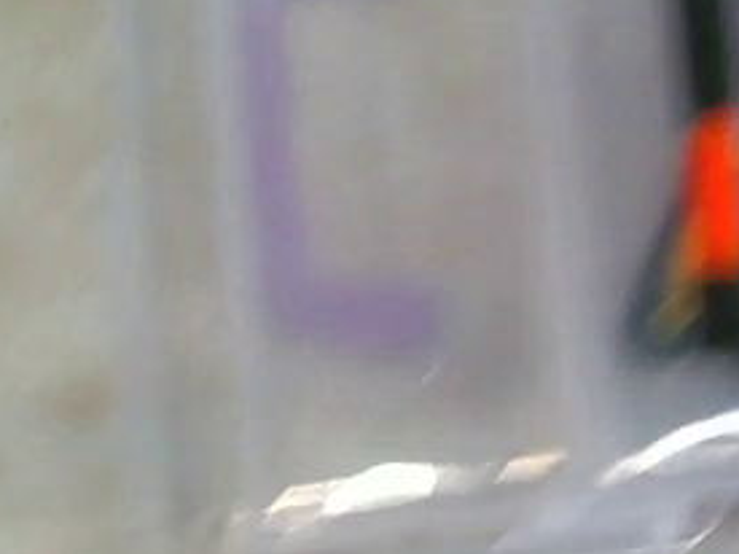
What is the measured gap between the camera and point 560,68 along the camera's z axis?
338 millimetres

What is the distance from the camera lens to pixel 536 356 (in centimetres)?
31.6

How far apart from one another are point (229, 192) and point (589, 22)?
131mm

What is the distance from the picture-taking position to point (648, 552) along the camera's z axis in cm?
31.0

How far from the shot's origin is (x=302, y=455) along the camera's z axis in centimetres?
29.7

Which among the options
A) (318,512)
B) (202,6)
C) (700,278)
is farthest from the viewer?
(202,6)

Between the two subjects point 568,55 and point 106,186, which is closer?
point 106,186

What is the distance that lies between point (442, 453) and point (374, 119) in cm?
10.1

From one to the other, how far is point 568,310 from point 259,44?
0.122 metres

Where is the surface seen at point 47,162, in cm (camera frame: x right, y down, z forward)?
(-8.6, -3.1, 30.3)

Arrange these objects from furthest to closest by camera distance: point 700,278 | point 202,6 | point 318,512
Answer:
point 202,6 → point 318,512 → point 700,278

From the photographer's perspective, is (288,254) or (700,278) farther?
(288,254)

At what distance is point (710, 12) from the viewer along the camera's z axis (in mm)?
213

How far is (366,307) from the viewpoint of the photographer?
1.016 ft

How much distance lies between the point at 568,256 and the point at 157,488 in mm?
138

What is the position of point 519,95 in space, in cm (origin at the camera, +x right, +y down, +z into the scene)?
(4.8, -5.7, 33.4)

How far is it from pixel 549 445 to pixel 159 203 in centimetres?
13.2

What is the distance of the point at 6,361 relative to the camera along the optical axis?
0.290m

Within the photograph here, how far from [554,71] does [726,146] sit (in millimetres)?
138

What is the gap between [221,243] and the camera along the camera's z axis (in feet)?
1.005

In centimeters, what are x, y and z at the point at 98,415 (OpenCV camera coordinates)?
(-7.1, 3.7, 29.1)

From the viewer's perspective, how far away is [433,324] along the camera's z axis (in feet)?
1.024

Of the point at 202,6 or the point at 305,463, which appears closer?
the point at 305,463
